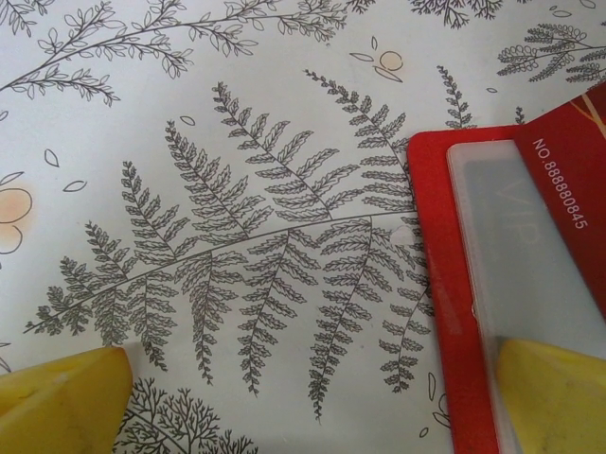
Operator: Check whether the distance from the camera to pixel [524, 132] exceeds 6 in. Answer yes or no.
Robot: no
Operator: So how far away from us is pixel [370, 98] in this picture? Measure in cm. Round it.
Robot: 12 cm
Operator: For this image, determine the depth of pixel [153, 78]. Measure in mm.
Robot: 118 mm
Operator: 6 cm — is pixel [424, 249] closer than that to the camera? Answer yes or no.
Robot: no
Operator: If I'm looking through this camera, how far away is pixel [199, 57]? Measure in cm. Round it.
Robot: 12 cm
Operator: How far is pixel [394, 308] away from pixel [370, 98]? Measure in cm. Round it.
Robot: 7 cm
